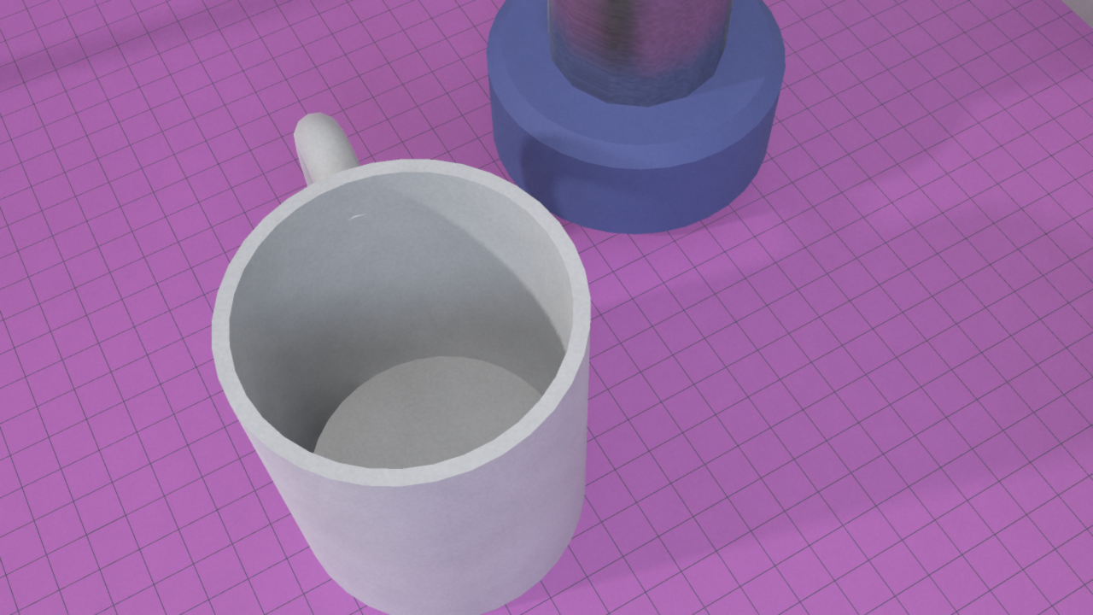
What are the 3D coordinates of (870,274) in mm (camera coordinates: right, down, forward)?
(82, -8, 297)

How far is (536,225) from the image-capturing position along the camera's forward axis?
215mm

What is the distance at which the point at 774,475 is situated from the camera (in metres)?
0.269

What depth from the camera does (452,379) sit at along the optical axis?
0.279 metres

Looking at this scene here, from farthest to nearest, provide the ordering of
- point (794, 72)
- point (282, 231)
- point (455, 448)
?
1. point (794, 72)
2. point (455, 448)
3. point (282, 231)

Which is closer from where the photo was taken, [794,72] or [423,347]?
[423,347]

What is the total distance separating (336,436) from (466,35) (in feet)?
0.429

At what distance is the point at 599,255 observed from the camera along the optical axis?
0.301 metres

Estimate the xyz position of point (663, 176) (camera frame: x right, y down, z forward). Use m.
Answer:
(0.028, -0.031, 0.279)

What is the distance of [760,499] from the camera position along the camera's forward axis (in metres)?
0.266

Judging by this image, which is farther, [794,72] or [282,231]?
[794,72]

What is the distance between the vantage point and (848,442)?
273 mm

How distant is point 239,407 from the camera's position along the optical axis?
0.640 feet

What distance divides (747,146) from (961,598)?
11.5 cm

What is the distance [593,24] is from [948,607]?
0.149 metres

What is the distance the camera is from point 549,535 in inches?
9.46

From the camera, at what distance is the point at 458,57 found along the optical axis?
1.103ft

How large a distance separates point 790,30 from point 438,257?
150mm

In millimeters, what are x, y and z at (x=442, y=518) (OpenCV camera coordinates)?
(-18, 36, 202)

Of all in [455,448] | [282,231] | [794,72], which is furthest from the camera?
[794,72]

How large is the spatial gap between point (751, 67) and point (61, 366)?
0.183m

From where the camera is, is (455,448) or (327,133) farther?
(455,448)

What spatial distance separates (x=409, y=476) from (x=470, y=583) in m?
0.055
